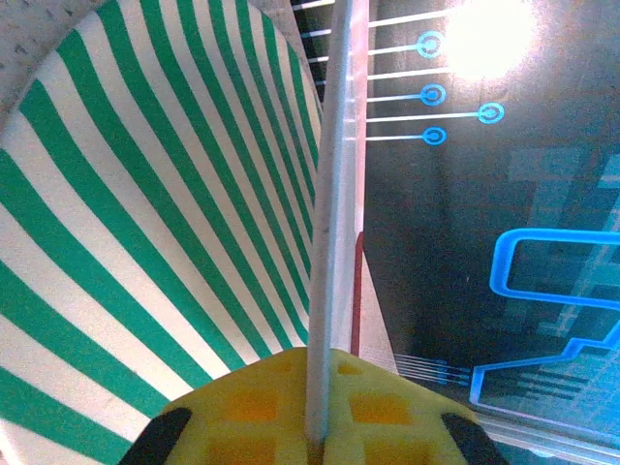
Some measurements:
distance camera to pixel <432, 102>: 0.272m
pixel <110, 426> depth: 0.136m
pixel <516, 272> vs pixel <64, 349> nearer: Pixel <64, 349>
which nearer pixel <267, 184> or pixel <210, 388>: Pixel <210, 388>
